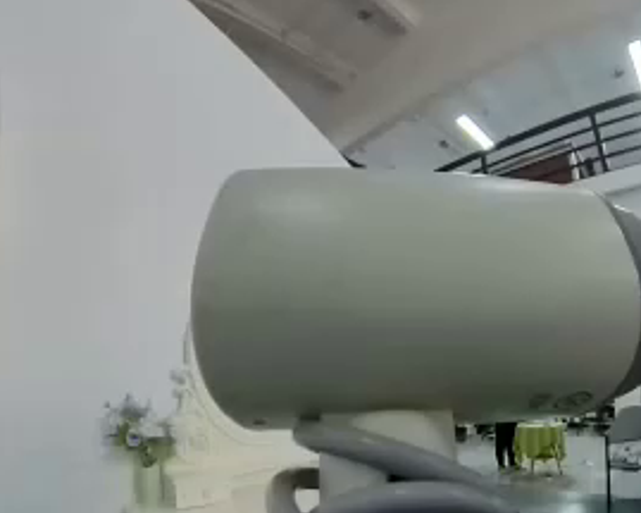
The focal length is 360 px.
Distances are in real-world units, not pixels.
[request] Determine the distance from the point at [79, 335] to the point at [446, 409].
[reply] ~116.3 centimetres
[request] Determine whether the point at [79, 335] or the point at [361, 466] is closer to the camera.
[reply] The point at [361, 466]
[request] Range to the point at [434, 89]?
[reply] ~453.5 centimetres
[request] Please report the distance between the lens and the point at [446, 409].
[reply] ~6.9 centimetres
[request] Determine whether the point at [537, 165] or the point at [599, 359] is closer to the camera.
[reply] The point at [599, 359]
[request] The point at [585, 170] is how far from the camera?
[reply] ~315.6 centimetres
